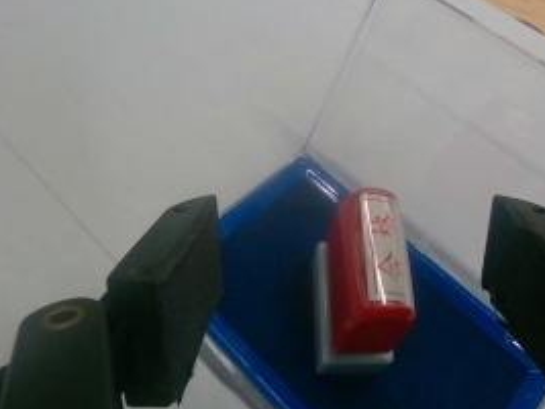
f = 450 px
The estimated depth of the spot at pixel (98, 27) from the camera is 26.5 centimetres.
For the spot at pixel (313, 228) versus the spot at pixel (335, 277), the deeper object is the spot at pixel (313, 228).
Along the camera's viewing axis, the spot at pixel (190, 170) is 21.4 centimetres out.
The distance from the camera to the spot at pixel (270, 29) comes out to 27.3 centimetres.
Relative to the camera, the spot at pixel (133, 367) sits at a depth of 7.5 centimetres.
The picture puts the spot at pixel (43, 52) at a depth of 25.2 centimetres.
